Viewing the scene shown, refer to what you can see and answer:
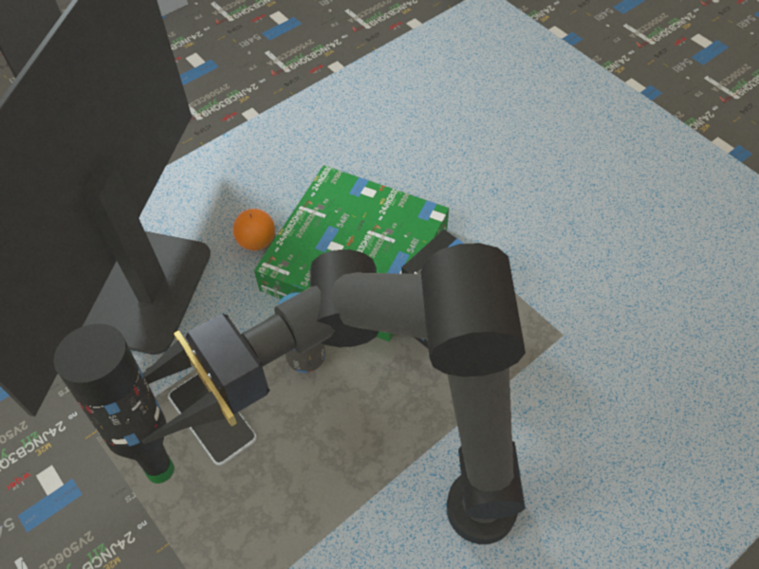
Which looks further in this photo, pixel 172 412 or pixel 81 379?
pixel 172 412

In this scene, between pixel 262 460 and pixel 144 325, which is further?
pixel 144 325

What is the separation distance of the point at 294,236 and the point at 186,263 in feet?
0.634

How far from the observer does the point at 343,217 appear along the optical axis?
1.254 meters

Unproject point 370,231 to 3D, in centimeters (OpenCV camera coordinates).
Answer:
(-1.5, -8.6, 123.7)

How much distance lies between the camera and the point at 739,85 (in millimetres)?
2486

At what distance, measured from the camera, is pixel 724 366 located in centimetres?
116.3

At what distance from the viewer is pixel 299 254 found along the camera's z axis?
1.214m

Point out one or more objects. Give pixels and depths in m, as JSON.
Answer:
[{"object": "bottle", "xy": [115, 395], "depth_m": 0.655}]

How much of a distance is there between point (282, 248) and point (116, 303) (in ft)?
0.931

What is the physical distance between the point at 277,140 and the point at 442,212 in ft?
1.241

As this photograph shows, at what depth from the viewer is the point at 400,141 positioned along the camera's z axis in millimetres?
1429

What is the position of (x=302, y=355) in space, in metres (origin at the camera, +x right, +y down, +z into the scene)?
(-0.113, 0.103, 1.114)

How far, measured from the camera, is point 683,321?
1.207 m

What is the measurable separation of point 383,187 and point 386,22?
1594 mm

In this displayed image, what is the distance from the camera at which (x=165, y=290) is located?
1242 millimetres

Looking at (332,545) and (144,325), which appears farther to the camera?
(144,325)

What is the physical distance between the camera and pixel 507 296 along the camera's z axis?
57.3 cm
